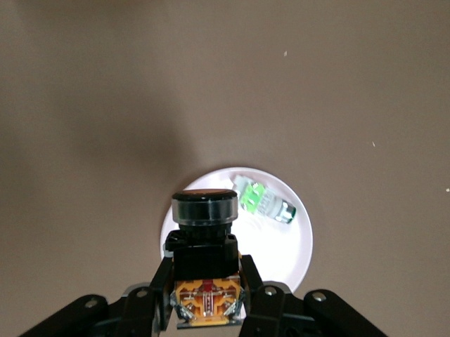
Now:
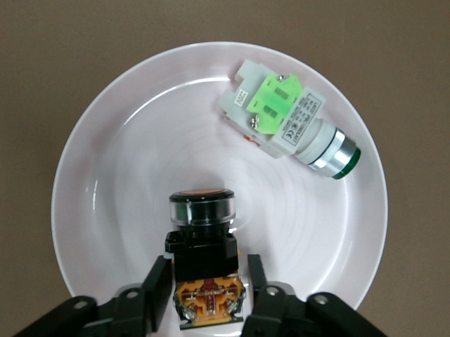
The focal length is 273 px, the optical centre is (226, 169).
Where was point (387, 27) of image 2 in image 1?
[308, 134]
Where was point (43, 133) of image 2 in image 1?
[147, 221]
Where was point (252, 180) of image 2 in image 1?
[248, 227]
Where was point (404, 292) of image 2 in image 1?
[330, 267]
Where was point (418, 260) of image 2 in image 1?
[336, 251]
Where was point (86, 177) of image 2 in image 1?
hidden
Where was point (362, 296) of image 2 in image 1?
[304, 274]
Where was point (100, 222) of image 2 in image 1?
hidden
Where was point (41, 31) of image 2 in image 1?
[137, 174]
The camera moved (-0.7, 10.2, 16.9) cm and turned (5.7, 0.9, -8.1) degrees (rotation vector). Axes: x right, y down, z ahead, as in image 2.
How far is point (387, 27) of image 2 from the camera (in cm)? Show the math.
In image 1: (308, 134)
Lens distortion: small
Without the rotation = (308, 134) rotated by (-5.7, -0.9, 8.1) degrees = (305, 173)
Disparity in y = 173 - 27 = 146 px
Pixels from centre = 173 - 169 = 4 px
Depth = (focal length * move down - pixels from centre * move ahead) / disparity = (273 * 10.2 - 4 * 16.9) / 146 = (2784.6 - 67.6) / 146 = 2717 / 146 = 18.6 cm
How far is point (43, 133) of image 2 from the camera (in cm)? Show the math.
In image 1: (147, 221)
Lens distortion: small
Without the rotation = (147, 221) rotated by (-5.7, -0.9, 8.1) degrees = (132, 238)
Disparity in y = 238 - 133 = 105 px
Pixels from centre = 238 - 169 = 69 px
Depth = (focal length * move down - pixels from centre * move ahead) / disparity = (273 * 10.2 - 69 * 16.9) / 105 = (2784.6 - 1166.1) / 105 = 1618.5 / 105 = 15.4 cm
